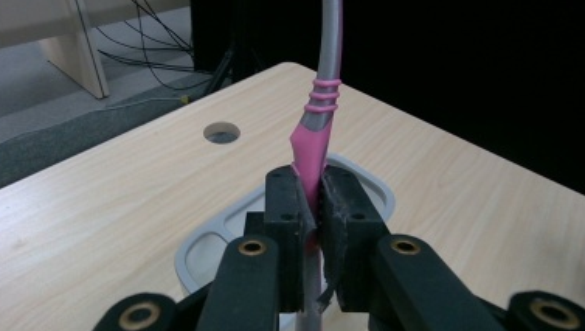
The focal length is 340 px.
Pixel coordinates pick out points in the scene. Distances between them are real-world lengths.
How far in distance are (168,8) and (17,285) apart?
168.5 cm

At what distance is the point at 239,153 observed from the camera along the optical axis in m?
0.433

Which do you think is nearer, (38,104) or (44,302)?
(44,302)

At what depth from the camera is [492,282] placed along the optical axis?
0.336 metres

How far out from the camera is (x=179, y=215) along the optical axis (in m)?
0.346

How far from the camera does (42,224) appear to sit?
31.7cm

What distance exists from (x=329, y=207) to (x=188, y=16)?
2.263 m

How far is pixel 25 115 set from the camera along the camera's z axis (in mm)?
1449

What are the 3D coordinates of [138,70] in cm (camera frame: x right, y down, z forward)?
(-85.5, -52.6, 184.3)

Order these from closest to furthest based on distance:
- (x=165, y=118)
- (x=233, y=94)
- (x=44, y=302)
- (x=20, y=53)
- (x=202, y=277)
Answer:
(x=202, y=277)
(x=44, y=302)
(x=165, y=118)
(x=233, y=94)
(x=20, y=53)

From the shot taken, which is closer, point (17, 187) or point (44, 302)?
point (44, 302)

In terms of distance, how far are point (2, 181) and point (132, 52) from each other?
43.37 inches

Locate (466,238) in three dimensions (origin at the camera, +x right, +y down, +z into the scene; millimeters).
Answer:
(190, 80, 373)

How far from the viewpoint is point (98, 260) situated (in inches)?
11.67

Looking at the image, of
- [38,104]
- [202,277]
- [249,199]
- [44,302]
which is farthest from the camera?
[38,104]

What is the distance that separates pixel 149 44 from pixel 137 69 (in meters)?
0.292

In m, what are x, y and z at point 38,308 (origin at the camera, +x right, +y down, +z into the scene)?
(-0.204, 0.115, 0.259)

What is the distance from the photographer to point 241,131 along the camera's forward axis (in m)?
0.467

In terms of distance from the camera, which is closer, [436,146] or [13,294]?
[13,294]

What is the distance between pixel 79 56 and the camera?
149.8cm

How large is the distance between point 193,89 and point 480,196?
1602 mm

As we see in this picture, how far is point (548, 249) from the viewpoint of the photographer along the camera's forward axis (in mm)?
376

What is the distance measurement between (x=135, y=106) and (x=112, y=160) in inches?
53.32
